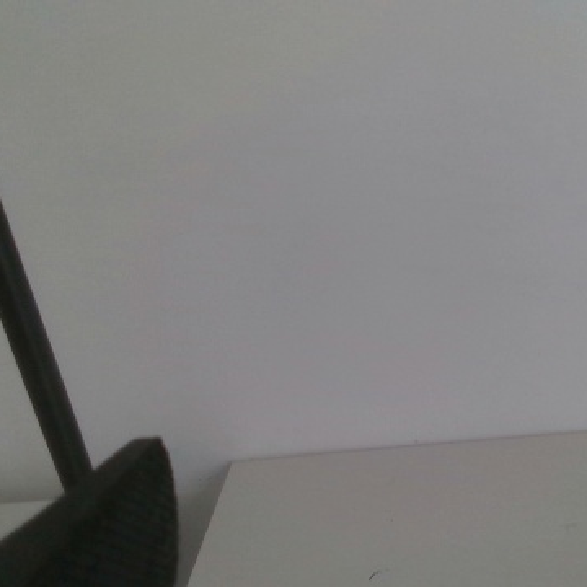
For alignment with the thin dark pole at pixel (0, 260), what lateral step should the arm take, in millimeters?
About 210 millimeters to the left.
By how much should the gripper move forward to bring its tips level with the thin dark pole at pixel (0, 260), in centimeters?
The thin dark pole at pixel (0, 260): 28.4 centimeters.
